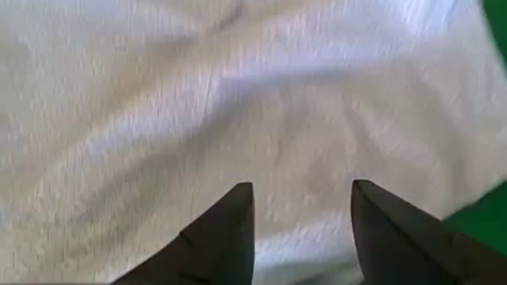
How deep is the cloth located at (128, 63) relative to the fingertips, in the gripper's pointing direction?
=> Approx. 17.0 cm.
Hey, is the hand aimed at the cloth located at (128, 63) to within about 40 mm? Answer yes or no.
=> No
